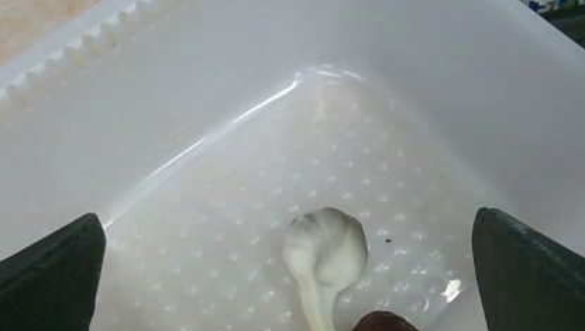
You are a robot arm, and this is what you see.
Quick one: depth of the white tub at (37, 89)?
32.6 cm

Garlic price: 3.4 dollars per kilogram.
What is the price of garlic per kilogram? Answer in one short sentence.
Garlic costs 3.4 dollars per kilogram.

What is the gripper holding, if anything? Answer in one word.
Nothing

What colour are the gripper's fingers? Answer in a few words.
Black or very dark.

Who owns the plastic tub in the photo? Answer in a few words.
Can't tell from the photo.

